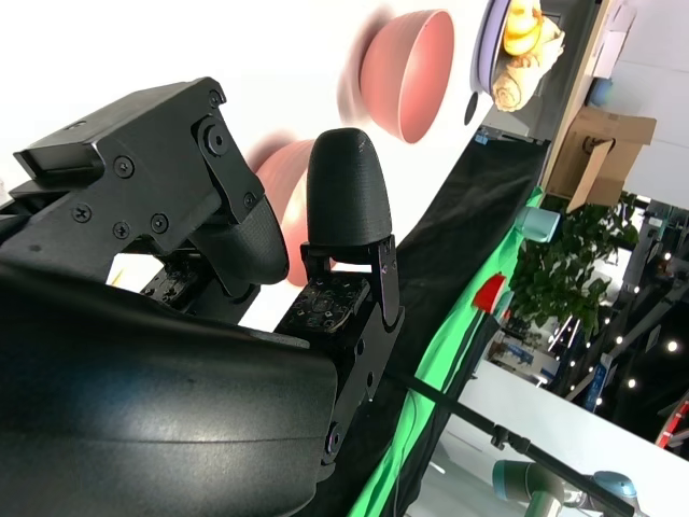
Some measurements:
<question>Between the spot at column 193, row 39 and the spot at column 624, row 175, what's closest to the camera?</question>
<answer>The spot at column 193, row 39 is nearer.</answer>
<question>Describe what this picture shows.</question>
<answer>A black robot gripper reaches over a white surface with pink bowls and a container of yellow and beige items, with a cluttered indoor space in the background.</answer>
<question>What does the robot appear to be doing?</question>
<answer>Picking up or moving a bowl</answer>
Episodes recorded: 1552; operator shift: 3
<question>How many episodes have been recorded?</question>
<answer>1552 episodes</answer>
<question>So how far away from us is the pink bowl located at column 285, row 178 in this picture?</question>
<answer>0.9 feet, roughly.</answer>
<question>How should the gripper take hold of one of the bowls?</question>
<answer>Pinch its rim gently</answer>
